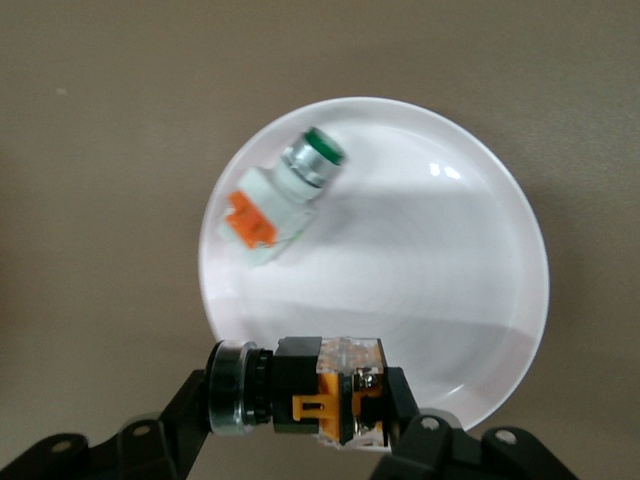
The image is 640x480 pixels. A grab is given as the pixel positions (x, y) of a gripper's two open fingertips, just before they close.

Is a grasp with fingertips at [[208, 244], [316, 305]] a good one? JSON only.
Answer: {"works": false, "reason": "slips"}

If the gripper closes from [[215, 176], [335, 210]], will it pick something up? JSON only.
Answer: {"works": true}

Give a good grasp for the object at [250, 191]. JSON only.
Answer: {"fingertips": [[276, 103], [341, 220]]}

